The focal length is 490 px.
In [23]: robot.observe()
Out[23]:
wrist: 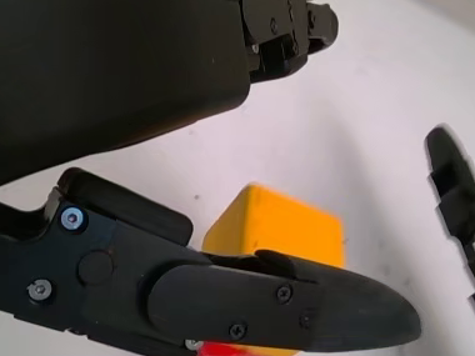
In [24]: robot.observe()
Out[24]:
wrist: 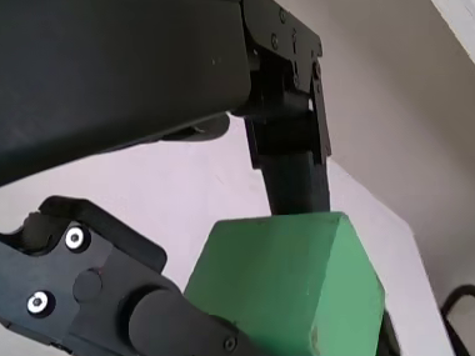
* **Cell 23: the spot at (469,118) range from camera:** 48 cm
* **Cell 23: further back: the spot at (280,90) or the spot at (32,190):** The spot at (280,90)
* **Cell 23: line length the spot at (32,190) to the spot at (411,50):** 41 cm
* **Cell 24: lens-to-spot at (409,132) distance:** 72 cm
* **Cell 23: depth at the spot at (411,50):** 51 cm
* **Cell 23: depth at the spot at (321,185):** 35 cm
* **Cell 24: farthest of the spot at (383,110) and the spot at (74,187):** The spot at (383,110)
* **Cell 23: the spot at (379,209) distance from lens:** 36 cm
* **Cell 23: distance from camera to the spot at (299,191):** 33 cm
